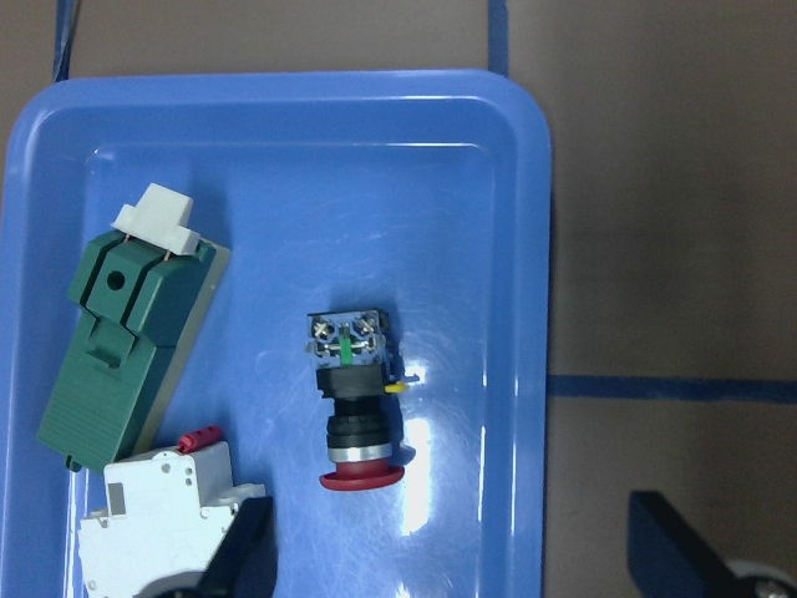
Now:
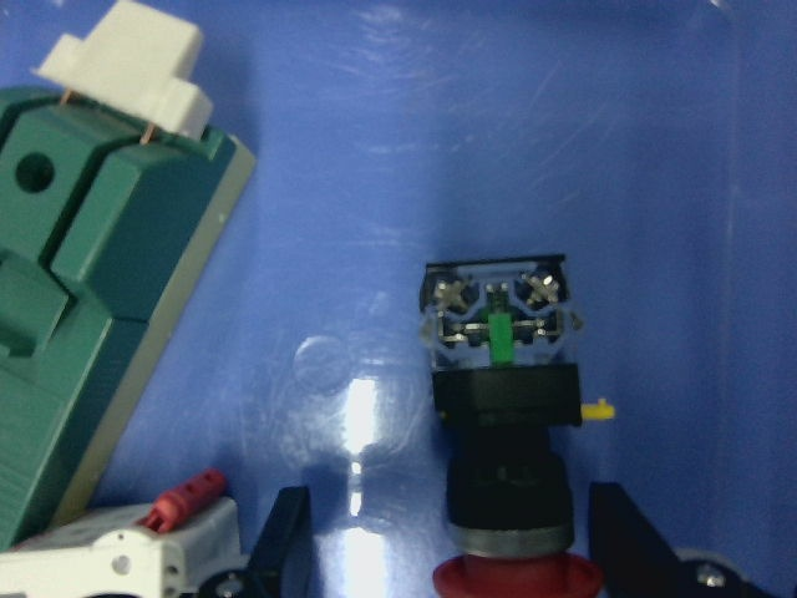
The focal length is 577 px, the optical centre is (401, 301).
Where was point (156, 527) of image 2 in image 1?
[181, 450]
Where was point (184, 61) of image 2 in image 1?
[184, 215]
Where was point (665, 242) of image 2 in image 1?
[455, 291]
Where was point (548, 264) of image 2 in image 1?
[369, 312]
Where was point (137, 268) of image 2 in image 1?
[166, 321]
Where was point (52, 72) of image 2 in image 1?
[120, 225]
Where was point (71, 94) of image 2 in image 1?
[130, 235]
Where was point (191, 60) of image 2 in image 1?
[187, 214]
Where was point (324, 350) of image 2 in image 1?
[270, 358]
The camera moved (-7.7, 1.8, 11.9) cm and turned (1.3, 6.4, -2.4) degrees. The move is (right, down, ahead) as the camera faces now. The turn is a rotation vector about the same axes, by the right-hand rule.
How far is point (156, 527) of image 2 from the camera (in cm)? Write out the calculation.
In image 1: (181, 450)
Lens distortion: small
Corrected for the turn = (181, 450) rotated by (-1.3, -6.4, 2.4) degrees = (95, 461)
Disparity in y = 461 - 527 = -66 px
Pixels from centre = 461 - 301 = 160 px
Depth = (focal length * move down - pixels from centre * move ahead) / disparity = (577 * 1.8 - 160 * 11.9) / (-66) = (1038.6 - 1904) / (-66) = -865.4 / (-66) = 13.1 cm
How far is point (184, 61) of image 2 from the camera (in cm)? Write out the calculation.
In image 1: (184, 215)
Lens distortion: small
Corrected for the turn = (184, 215) rotated by (-1.3, -6.4, 2.4) degrees = (112, 214)
Disparity in y = 214 - 61 = 153 px
Pixels from centre = 214 - 301 = -87 px
Depth = (focal length * move down - pixels from centre * move ahead) / disparity = (577 * 1.8 - (-87) * 11.9) / 153 = (1038.6 - (-1035.3)) / 153 = 2073.9 / 153 = 13.6 cm
